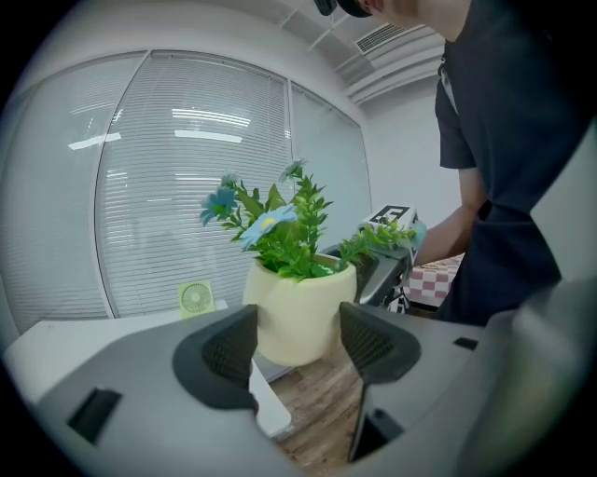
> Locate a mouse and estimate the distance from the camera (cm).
not found
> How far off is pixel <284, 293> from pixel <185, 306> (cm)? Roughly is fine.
50
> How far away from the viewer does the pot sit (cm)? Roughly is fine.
8
